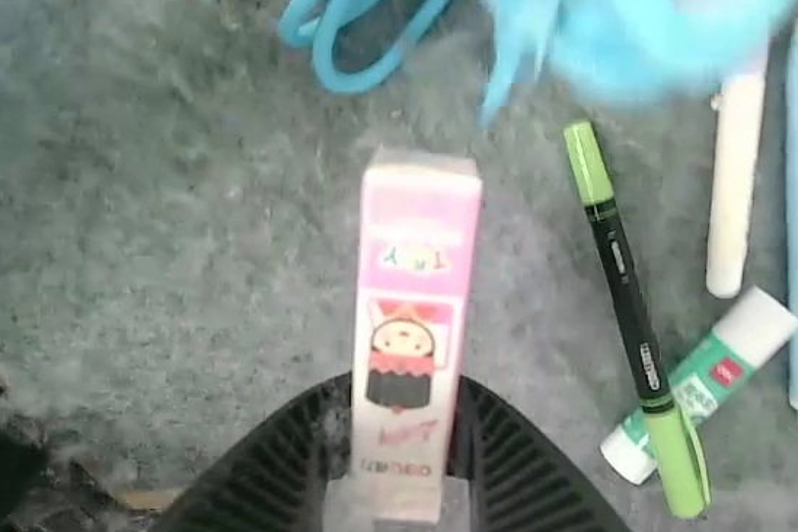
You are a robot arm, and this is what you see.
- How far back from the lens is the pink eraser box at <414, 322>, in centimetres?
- About 10.9 centimetres from the camera.
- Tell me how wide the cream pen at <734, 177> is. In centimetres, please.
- Just about 1.3 centimetres.
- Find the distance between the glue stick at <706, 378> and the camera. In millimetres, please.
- 229 millimetres, roughly.
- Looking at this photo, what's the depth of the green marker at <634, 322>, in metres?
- I'd estimate 0.219 metres.
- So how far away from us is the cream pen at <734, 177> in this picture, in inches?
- I'd estimate 8.3 inches.
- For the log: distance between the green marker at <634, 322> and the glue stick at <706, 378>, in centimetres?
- About 3.6 centimetres apart.
